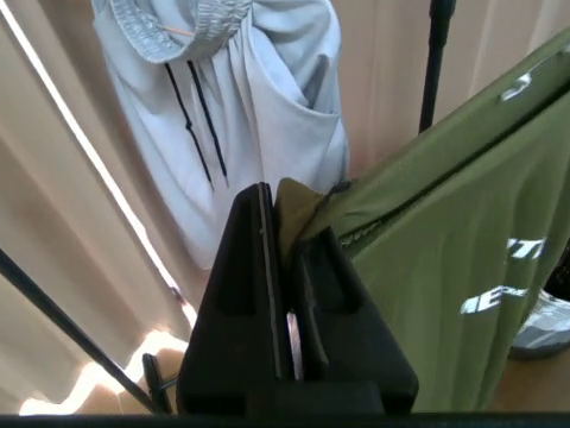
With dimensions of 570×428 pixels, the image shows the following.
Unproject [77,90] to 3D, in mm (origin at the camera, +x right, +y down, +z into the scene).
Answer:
(-290, -173, 513)

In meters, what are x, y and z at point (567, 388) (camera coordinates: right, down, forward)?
(0.619, 0.385, 0.915)

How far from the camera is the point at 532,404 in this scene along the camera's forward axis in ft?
2.975

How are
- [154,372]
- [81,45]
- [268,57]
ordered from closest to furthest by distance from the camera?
[268,57] < [81,45] < [154,372]

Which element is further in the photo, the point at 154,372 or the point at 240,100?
the point at 154,372

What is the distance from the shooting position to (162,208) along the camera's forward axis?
29.14 inches

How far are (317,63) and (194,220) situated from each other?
1.584 ft

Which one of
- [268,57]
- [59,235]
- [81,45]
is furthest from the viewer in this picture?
[59,235]

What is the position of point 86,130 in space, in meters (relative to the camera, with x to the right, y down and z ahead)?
(-0.301, -0.128, 0.558)

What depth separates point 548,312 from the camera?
67.2 cm

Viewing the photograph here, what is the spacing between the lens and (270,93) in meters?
0.310

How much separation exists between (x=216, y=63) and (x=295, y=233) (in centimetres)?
30.1

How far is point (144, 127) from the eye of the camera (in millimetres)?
586

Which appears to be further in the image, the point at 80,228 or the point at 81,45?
the point at 80,228

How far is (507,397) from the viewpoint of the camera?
0.911 meters

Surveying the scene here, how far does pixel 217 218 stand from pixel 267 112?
0.280 m

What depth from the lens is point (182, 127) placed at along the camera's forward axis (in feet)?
1.796

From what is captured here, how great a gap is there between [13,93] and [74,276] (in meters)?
0.401

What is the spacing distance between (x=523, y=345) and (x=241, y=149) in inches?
29.78

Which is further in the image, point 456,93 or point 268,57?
point 456,93

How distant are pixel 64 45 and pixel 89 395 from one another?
0.895m

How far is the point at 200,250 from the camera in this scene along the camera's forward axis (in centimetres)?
79.1

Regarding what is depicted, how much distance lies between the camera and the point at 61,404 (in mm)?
963
